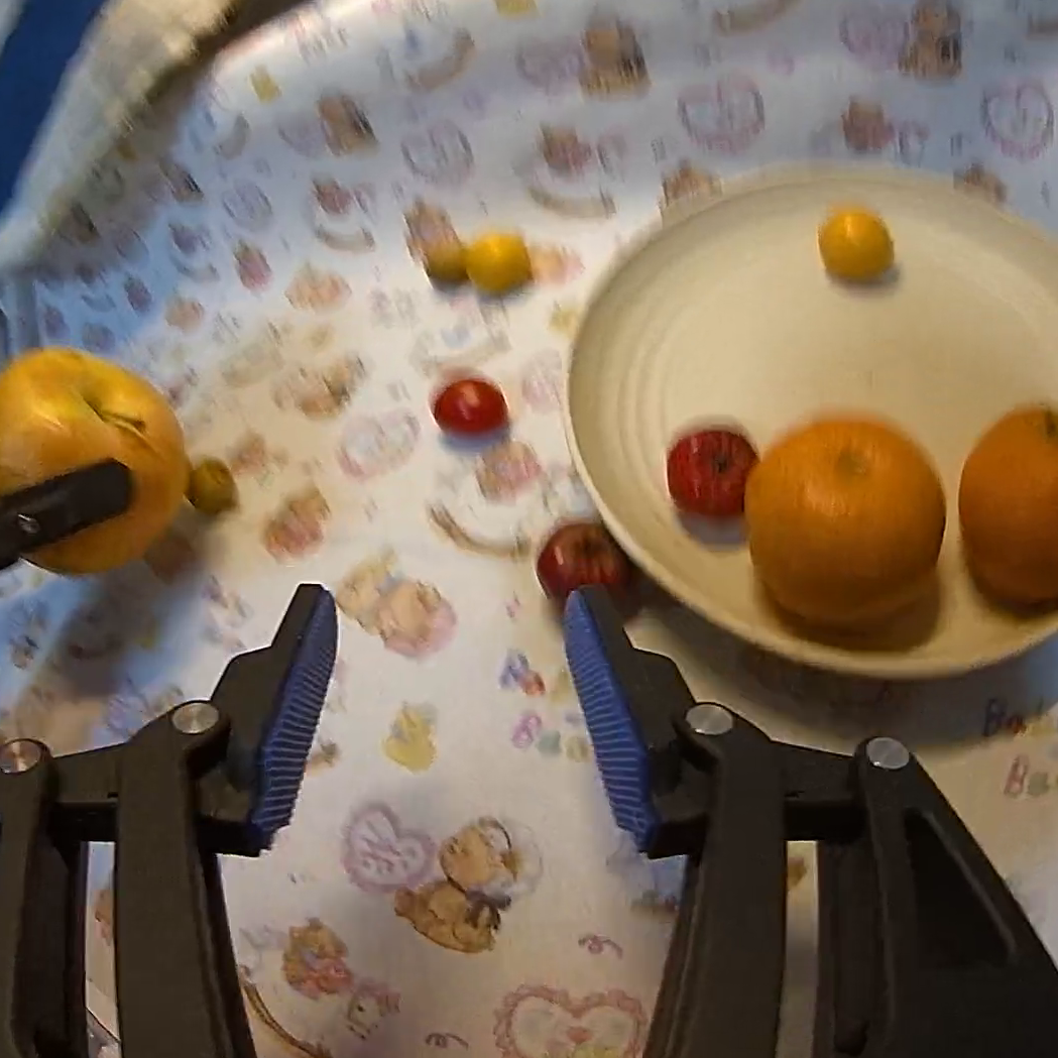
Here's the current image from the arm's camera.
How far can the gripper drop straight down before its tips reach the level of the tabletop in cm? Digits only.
4.5
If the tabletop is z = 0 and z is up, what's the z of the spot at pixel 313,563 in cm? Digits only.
0.0
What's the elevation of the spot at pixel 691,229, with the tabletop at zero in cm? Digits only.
2.2
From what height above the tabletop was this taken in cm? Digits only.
15.7
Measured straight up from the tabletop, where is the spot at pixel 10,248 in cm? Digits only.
12.6
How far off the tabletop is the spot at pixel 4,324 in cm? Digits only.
5.9
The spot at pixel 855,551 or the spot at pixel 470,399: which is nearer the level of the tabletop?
spot at pixel 470,399
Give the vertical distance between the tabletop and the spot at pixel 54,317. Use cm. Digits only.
3.9
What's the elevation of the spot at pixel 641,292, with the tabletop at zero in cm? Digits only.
1.7
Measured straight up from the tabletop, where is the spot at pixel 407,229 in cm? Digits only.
1.9
